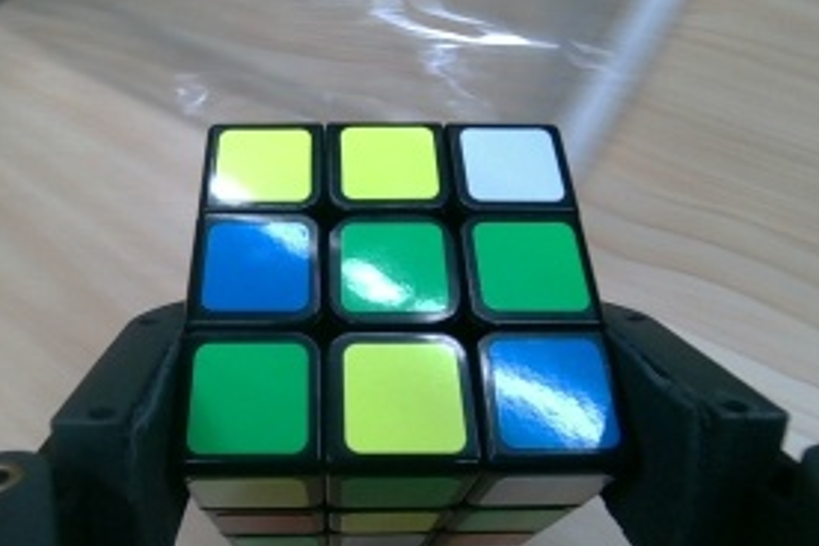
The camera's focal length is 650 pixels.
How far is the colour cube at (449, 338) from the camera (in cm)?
8.1
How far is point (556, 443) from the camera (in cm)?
7.3
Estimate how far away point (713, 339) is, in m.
0.173
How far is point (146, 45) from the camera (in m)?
0.250
